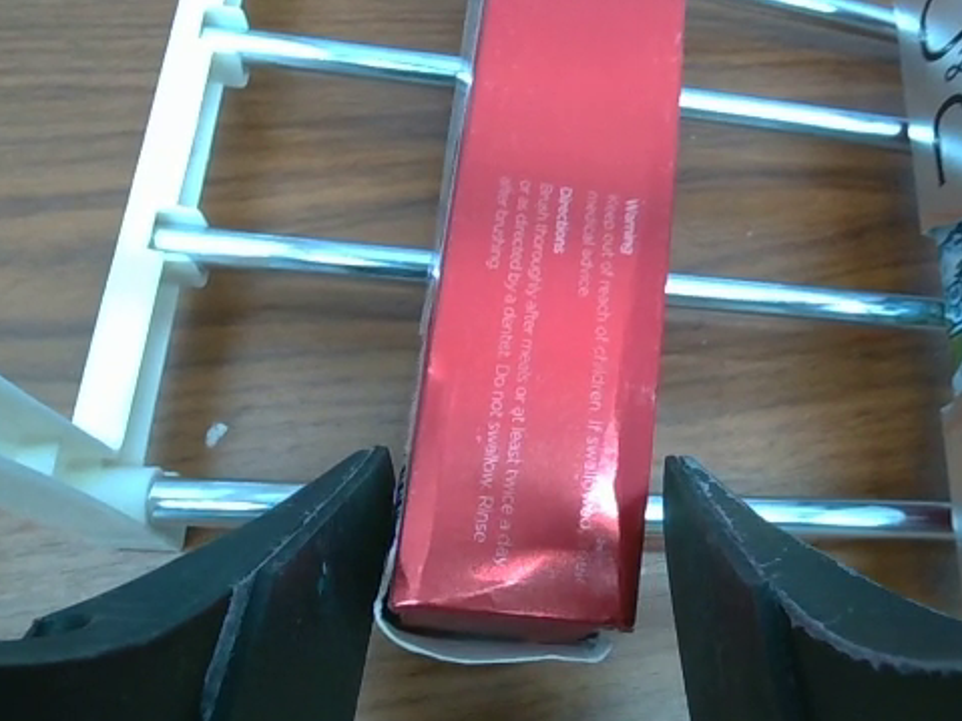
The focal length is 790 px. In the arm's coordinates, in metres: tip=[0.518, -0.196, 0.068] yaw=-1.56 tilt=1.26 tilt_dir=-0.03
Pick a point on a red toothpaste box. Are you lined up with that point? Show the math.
Red toothpaste box: at (527, 481)
Going straight down, the gripper lands at: (525, 477)
Offset right in the image ≈ -0.002 m
Offset up in the image ≈ -0.007 m
Image right, in the arm's axes = (cos(yaw), sin(yaw)) = (cos(-1.56), sin(-1.56)) = (0.011, -1.000)
Image up, in the arm's axes = (-sin(yaw), cos(yaw)) = (1.000, 0.011)
Move = offset right × image right + offset up × image up = -0.002 × (0.011, -1.000) + (-0.007) × (1.000, 0.011) = (-0.007, 0.002) m
Target = tip + move = (0.518, -0.196) + (-0.007, 0.002) = (0.511, -0.194) m
Length of the move = √((-0.007)² + 0.002²) = 0.007 m
Lined up (within 0.02 m)? 0.007 < 0.02, so yes
